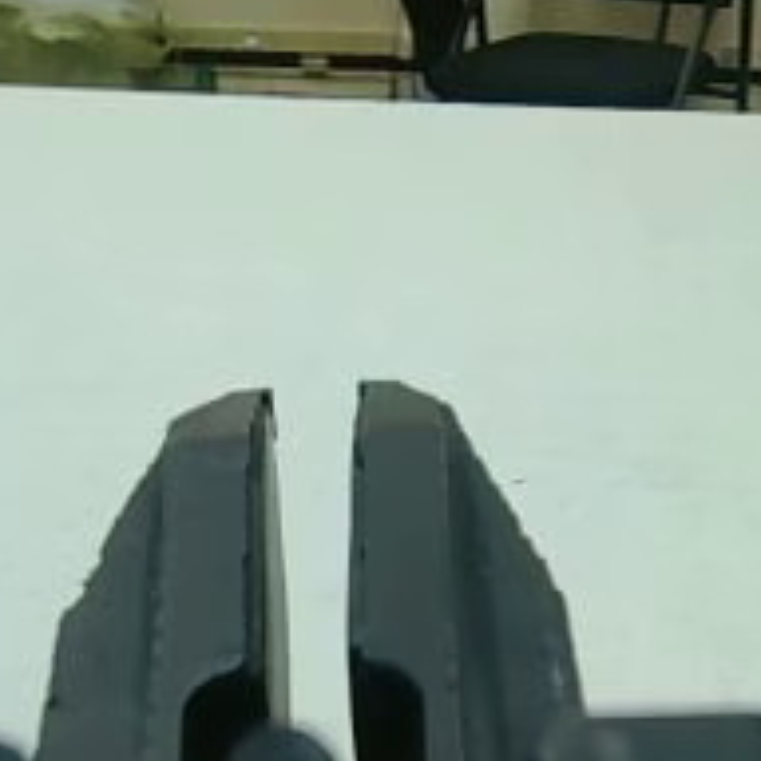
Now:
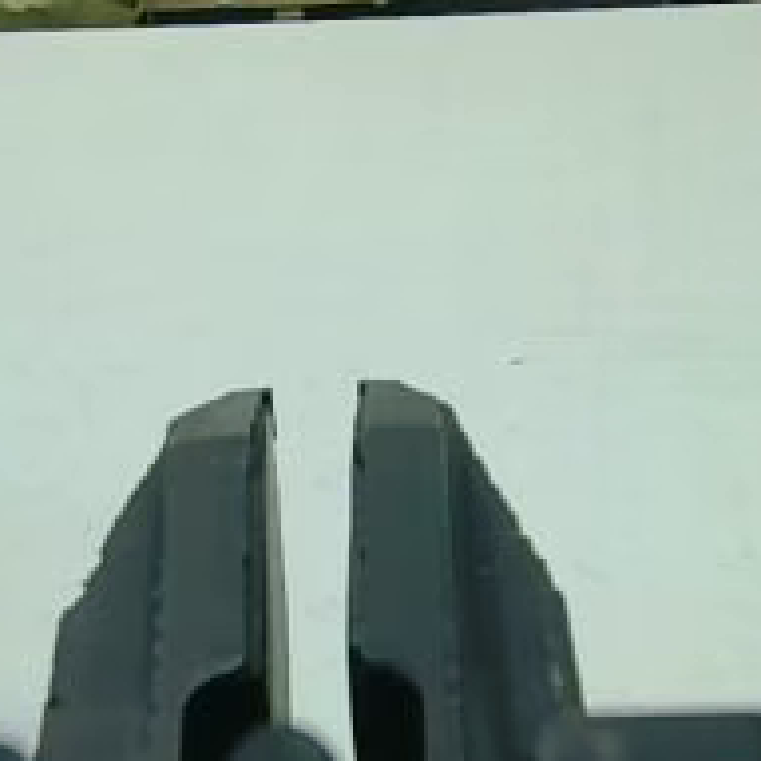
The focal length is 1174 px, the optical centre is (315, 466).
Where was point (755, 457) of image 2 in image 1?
[740, 602]
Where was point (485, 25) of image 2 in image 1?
[504, 116]
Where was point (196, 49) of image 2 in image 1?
[225, 121]
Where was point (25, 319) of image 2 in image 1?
[47, 399]
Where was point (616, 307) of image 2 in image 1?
[617, 432]
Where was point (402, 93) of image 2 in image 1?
[423, 185]
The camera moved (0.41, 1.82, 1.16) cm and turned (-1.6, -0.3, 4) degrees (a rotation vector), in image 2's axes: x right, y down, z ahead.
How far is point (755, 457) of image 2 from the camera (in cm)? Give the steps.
Match in image 1: (740, 602)
Lens distortion: small
With the camera's turn undone = (740, 602) rotated by (1.6, 0.3, -4) degrees = (753, 539)
Parallax in y = 539 − 457 = 82 px
Pixels from centre = 539 − 466 = 73 px
Depth = (focal length × move down − pixels from centre × move ahead) ÷ parallax = (1174 × 1.82 − 73 × 1.16) ÷ 82 = (2136.68 − 84.68) ÷ 82 = 2052 ÷ 82 = 25.0 cm
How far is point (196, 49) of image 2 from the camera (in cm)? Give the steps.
Match in image 1: (225, 121)
Lens distortion: small
With the camera's turn undone = (225, 121) rotated by (1.6, 0.3, -4) degrees = (205, 92)
Parallax in y = 92 − 49 = 43 px
Pixels from centre = 92 − 466 = -374 px
Depth = (focal length × move down − pixels from centre × move ahead) ÷ parallax = (1174 × 1.82 − (-374) × 1.16) ÷ 43 = (2136.68 − (-433.84)) ÷ 43 = 2570.52 ÷ 43 = 59.8 cm
